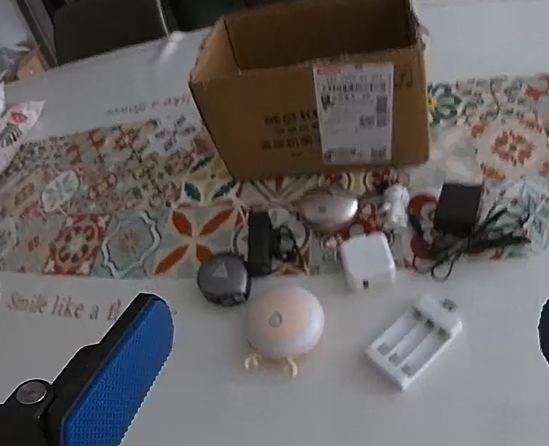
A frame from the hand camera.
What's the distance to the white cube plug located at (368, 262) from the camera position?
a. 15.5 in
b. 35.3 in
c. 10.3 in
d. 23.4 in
a. 15.5 in
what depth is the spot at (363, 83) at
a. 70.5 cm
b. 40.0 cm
b. 40.0 cm
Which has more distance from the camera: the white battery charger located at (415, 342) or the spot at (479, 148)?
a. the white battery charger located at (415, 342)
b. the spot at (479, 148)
b. the spot at (479, 148)
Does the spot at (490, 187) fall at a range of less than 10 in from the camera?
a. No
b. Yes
a. No
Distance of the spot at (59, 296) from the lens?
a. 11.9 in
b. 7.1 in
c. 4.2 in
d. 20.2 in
d. 20.2 in
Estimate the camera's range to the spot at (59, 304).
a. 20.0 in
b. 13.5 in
a. 20.0 in
